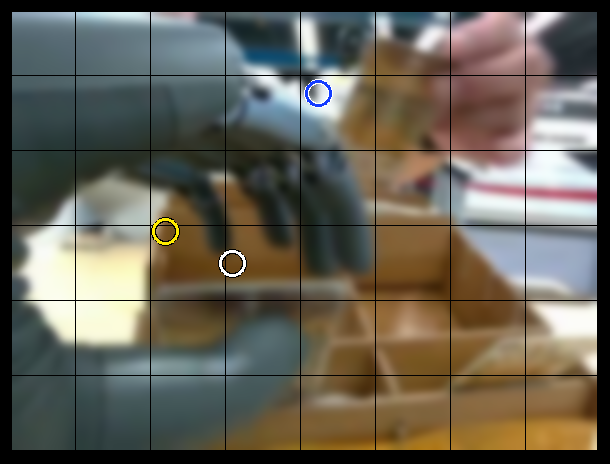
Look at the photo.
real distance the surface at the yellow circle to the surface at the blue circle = 189.2 centimeters
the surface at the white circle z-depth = 26.1 centimeters
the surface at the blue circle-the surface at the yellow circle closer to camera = The surface at the yellow circle
